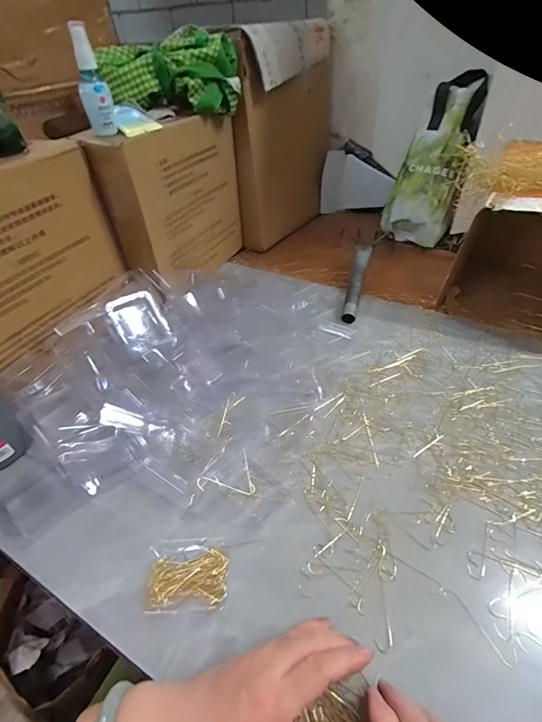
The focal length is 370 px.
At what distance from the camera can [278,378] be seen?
1.715 ft

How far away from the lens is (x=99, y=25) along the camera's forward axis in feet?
2.15

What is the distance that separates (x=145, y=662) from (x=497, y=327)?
0.63m

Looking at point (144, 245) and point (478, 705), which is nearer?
point (478, 705)

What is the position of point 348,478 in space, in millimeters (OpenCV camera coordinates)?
(87, 131, 416)

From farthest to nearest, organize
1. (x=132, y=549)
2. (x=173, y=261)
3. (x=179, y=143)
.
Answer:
(x=173, y=261), (x=179, y=143), (x=132, y=549)

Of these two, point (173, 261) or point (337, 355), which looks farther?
point (173, 261)

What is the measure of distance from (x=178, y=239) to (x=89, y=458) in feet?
1.30

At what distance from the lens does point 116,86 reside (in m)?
0.58

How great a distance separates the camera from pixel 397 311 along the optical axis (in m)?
0.65

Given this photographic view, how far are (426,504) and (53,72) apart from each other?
87.6 centimetres

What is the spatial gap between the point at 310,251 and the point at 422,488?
2.041 ft

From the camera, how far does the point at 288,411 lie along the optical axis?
1.606 feet

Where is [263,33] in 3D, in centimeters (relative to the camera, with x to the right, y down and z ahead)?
(-1.2, -56.1, 63.7)

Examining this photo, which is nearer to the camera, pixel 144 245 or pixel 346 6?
pixel 144 245

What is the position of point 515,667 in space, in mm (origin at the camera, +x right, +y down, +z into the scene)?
(191, 240, 292)

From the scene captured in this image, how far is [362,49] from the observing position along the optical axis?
2.692ft

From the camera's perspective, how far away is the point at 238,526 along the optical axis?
38.5cm

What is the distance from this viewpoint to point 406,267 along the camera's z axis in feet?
2.58

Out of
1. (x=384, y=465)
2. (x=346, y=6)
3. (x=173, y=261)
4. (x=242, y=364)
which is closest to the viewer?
(x=384, y=465)

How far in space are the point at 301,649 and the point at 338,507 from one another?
0.14 m

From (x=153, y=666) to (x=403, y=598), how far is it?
0.22 meters

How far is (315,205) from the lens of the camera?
96.4 centimetres
